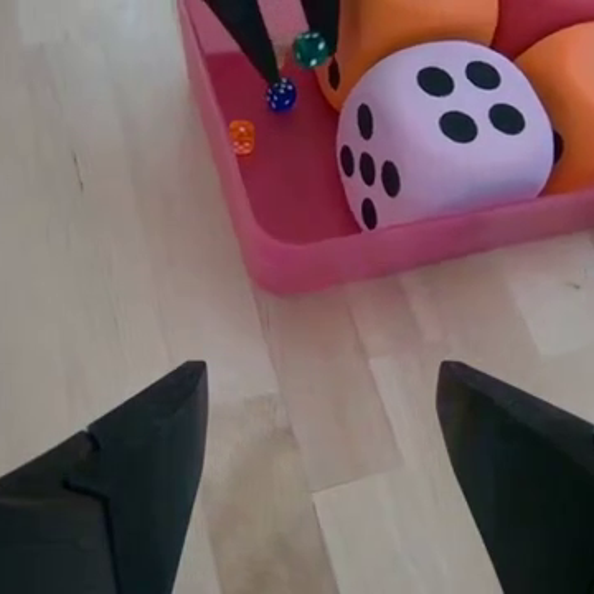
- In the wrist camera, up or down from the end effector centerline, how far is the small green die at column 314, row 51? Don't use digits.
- up: seventy-seven millimetres
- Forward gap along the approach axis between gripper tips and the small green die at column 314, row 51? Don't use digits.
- two hundred eight millimetres
